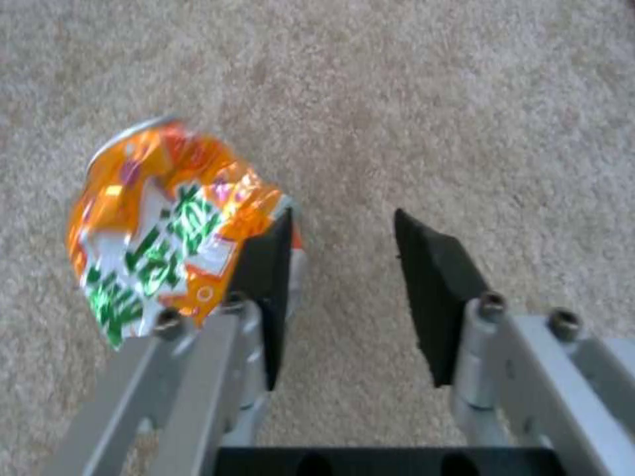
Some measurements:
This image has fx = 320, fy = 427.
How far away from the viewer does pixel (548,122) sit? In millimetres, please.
210 mm or so.
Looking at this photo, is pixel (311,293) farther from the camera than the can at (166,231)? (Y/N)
Y
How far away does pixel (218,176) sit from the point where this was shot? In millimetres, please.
Approximately 151 mm.
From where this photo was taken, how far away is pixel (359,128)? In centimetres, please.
20.5 cm or so.
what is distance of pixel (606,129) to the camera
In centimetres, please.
Approximately 21.0 cm.
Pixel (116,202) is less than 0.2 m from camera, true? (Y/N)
Y
